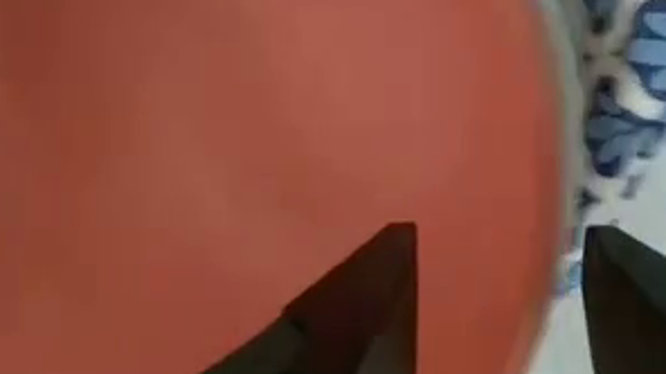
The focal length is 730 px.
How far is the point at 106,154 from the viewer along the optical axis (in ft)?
0.627

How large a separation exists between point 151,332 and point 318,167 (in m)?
0.055

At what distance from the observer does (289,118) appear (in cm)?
19.0

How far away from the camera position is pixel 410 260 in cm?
9.4

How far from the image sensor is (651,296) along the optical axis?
76 mm

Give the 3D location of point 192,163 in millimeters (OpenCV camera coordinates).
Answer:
(-35, -6, 194)

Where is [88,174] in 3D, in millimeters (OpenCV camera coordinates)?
(-60, -4, 190)

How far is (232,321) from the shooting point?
18.3 centimetres

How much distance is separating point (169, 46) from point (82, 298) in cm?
6.4

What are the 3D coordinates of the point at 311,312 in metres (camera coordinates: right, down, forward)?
(-0.002, 0.013, 0.077)

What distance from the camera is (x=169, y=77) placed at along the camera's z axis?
0.190 metres

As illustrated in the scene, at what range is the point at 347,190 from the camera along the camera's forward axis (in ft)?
0.613

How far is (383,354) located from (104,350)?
4.57 inches

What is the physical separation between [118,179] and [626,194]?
13.4 cm

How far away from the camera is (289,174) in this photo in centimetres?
19.2

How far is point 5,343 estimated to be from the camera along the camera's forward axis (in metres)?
0.170
